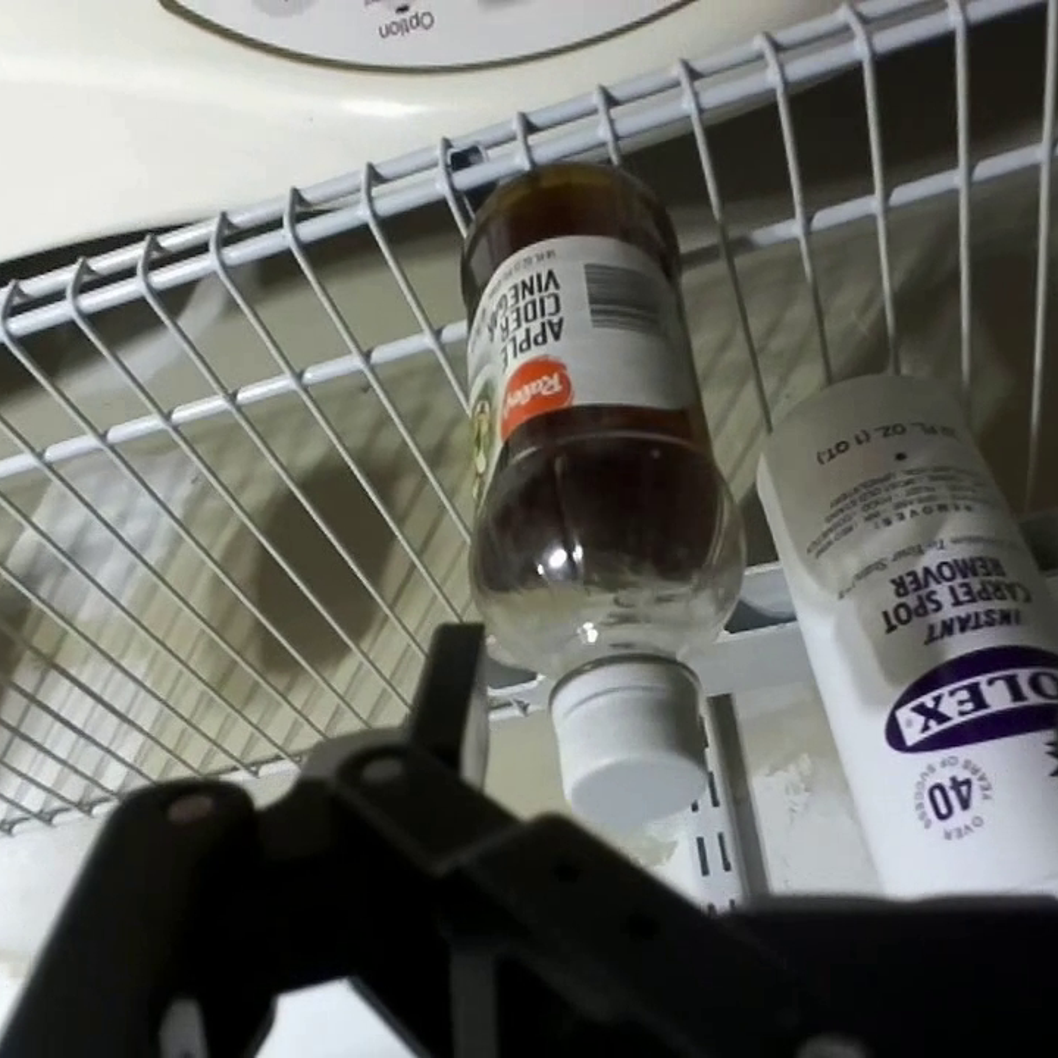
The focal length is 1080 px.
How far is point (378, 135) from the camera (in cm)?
47.1
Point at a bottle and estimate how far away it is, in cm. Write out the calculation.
Location: (607, 519)
Edges: (476, 501), (729, 493)
Size in pixels = √((729 − 476)² + (501 − 493)²) = 253 px
Physical size ≈ 5.7 cm
Distance = focal length × physical size ÷ size in pixels = 1080 × 5.7 ÷ 253 = 24.3 cm
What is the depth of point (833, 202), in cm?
34.7
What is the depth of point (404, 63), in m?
0.459
